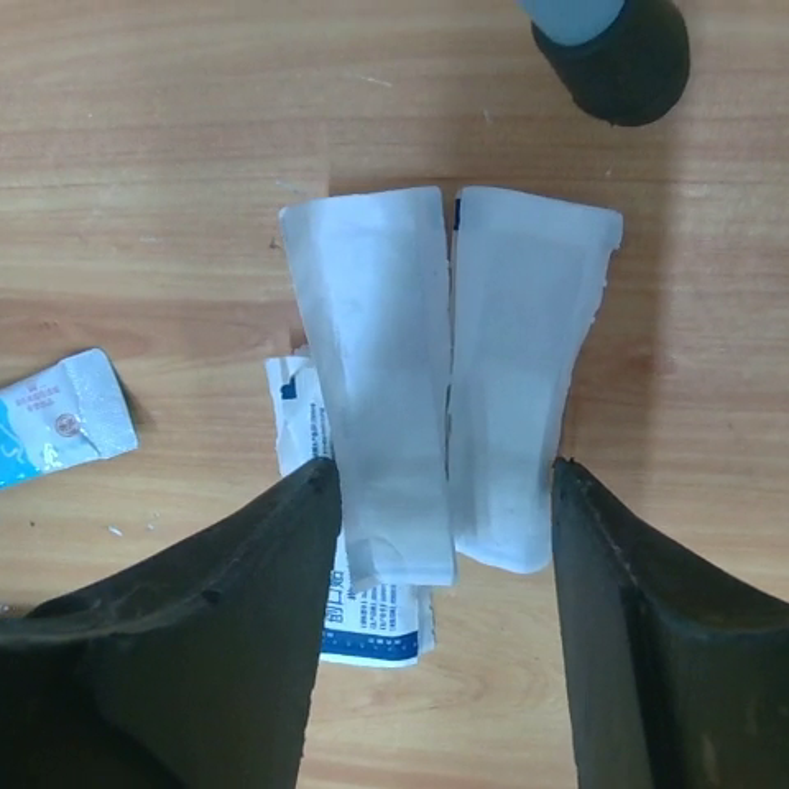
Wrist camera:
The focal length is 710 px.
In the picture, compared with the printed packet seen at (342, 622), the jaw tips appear higher.
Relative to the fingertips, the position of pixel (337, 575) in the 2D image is lower.
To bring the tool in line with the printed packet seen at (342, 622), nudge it left.
